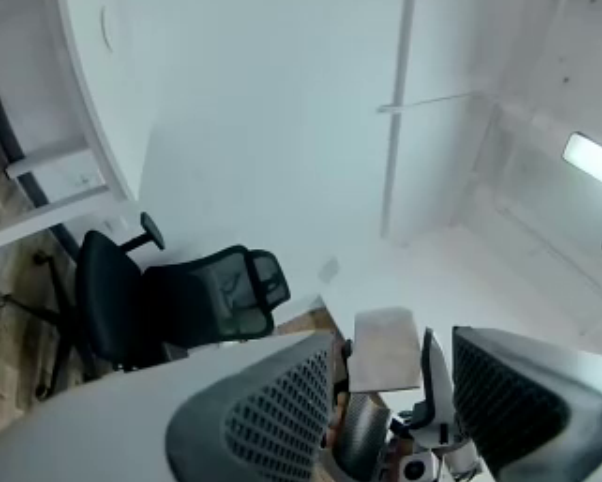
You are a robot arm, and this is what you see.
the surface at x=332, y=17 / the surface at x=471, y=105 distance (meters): 1.32
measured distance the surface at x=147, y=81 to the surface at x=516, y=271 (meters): 3.11
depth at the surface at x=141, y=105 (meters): 1.24
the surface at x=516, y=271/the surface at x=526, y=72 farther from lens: surface at x=516, y=271
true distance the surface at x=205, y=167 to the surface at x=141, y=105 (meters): 0.46
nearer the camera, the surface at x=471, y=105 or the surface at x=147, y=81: surface at x=147, y=81
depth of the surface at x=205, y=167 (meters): 1.58
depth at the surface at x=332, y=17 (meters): 1.16
